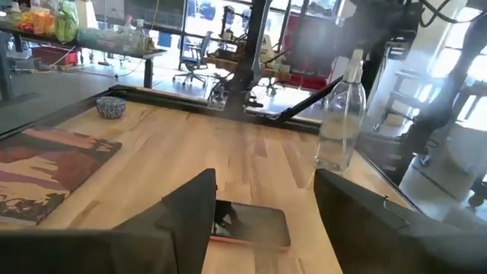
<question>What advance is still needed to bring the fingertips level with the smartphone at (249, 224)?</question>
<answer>about 0.179 metres</answer>
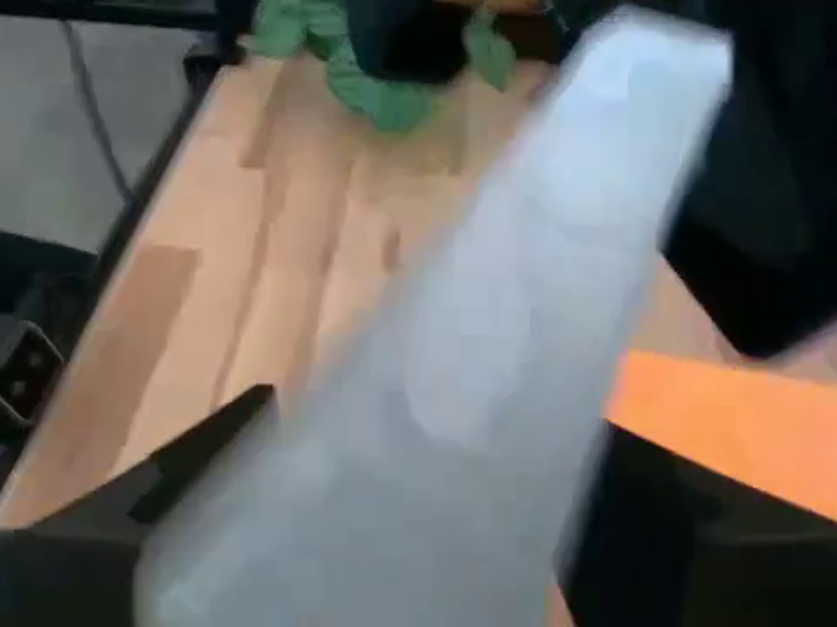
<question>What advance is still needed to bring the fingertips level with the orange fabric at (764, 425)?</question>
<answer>about 0.181 metres</answer>
